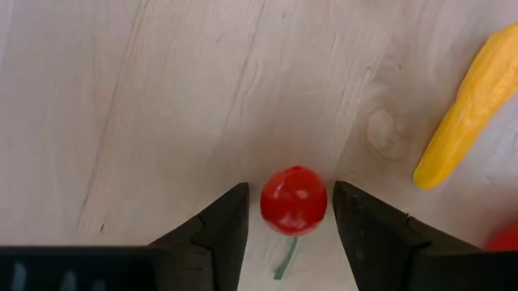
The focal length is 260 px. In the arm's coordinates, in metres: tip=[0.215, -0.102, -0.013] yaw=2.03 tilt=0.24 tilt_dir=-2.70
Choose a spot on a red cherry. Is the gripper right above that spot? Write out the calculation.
Red cherry: at (294, 200)
Going straight down, the gripper lands at: (285, 193)
Error right in the picture ≈ 0.001 m
Error up in the picture ≈ 0.003 m
Picture right, in the arm's axes = (cos(yaw), sin(yaw)) = (cos(2.03), sin(2.03)) = (-0.443, 0.896)
Picture up, in the arm's axes = (-sin(yaw), cos(yaw)) = (-0.896, -0.443)
Move = error right × picture right + error up × picture up = 0.001 × (-0.443, 0.896) + 0.003 × (-0.896, -0.443) = (-0.003, 0.000) m
New position = tip + move = (0.215, -0.102) + (-0.003, 0.000) = (0.212, -0.102) m
Distance to move = √((-0.003)² + 0.000²) = 0.003 m
Lined up (within 0.02 m)? 0.003 < 0.02, so yes
